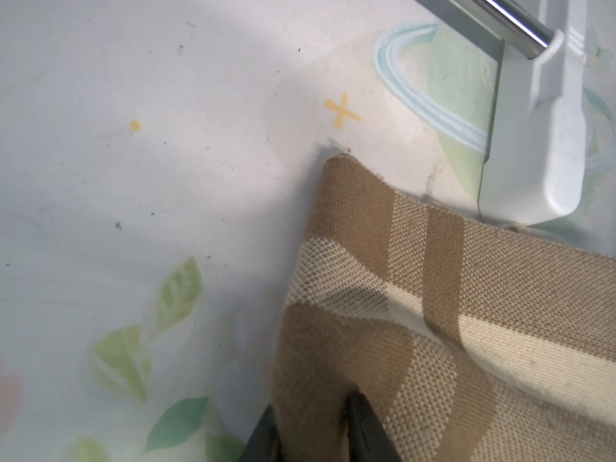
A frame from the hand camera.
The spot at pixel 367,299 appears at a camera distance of 5 inches.
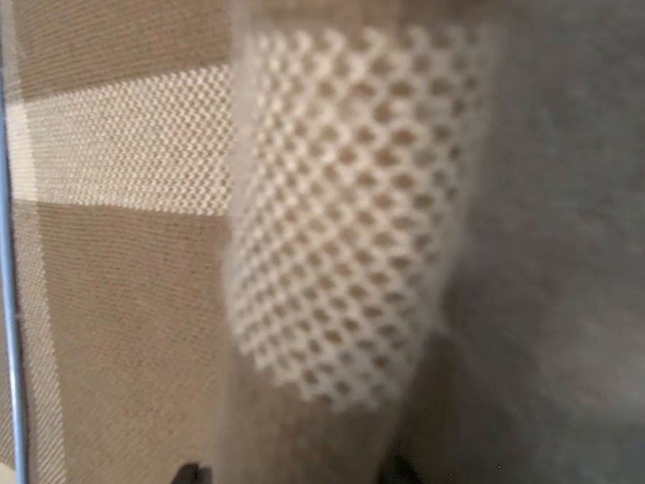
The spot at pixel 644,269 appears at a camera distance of 3 inches.
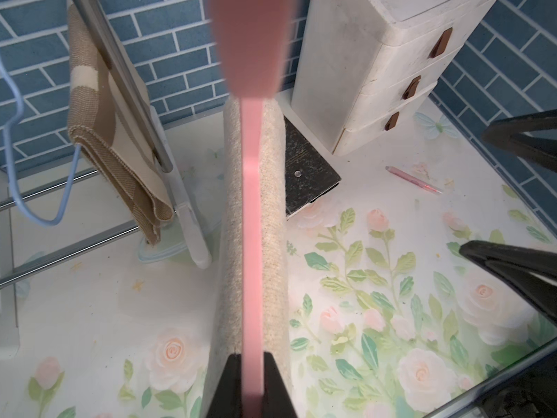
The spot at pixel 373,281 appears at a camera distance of 19 inches.
